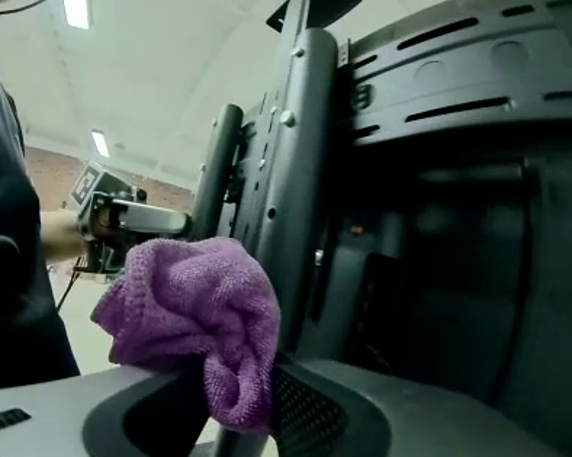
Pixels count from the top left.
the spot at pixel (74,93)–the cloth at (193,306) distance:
169 inches
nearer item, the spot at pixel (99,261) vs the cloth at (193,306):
the cloth at (193,306)
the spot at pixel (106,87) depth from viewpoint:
83 inches
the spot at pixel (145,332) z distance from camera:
3 inches
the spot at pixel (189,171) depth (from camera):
197 inches
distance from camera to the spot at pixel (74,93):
83 inches
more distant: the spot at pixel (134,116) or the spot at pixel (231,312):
the spot at pixel (134,116)
